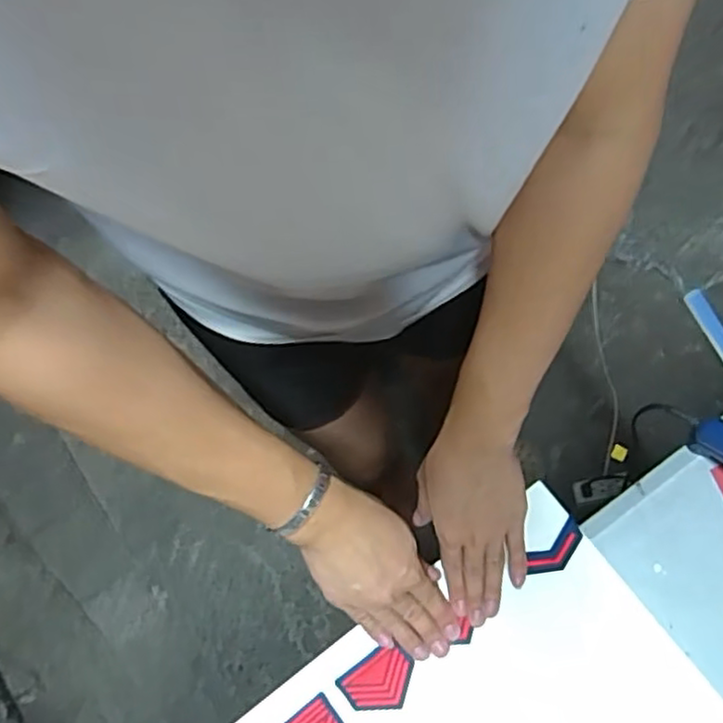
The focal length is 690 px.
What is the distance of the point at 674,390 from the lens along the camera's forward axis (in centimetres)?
125.3

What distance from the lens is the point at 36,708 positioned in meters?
1.348

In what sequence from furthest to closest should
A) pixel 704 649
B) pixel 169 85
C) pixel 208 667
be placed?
pixel 208 667 > pixel 704 649 > pixel 169 85

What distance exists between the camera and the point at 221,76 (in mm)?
266

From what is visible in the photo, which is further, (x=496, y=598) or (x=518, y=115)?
(x=496, y=598)

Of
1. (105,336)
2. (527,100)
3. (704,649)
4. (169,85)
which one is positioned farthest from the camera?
(704,649)

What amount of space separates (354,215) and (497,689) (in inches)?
16.23

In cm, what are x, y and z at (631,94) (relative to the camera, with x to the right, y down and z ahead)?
(13.7, -13.1, 34.7)

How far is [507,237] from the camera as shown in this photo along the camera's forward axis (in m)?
0.424

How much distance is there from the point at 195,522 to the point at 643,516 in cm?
104.7

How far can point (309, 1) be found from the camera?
0.819ft

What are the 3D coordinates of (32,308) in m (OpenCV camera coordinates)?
(-0.151, -0.021, 0.380)

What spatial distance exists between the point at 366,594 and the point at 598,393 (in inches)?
35.83

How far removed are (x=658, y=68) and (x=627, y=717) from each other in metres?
0.481

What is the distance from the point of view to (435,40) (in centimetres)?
27.8

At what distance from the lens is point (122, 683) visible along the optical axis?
4.352 feet

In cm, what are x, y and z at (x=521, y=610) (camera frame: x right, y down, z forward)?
(14.0, 21.8, 56.9)

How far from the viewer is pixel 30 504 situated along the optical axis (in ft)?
4.924

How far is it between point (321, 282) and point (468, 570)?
0.267m

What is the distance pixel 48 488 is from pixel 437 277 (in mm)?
1220

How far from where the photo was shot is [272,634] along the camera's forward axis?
129.9cm

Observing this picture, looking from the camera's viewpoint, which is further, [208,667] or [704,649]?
[208,667]
